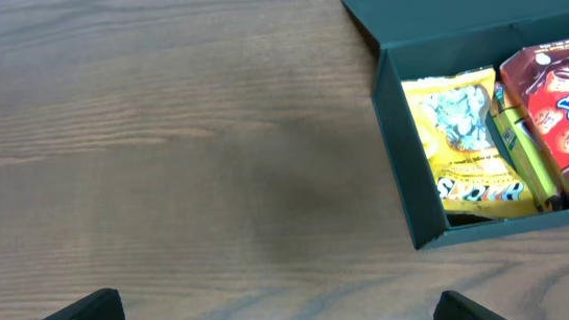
Determine whether the gripper fingers lie to the left or right of the lid at (x=399, y=21) in image coordinates.
left
Where the lid at (x=399, y=21) currently is, that's where the yellow packet at (x=482, y=189) should go; what's the move in the camera's left/right, up/down and forward/back directions? Answer in inches.
left by 2.4, up by 6.8, forward by 1.7
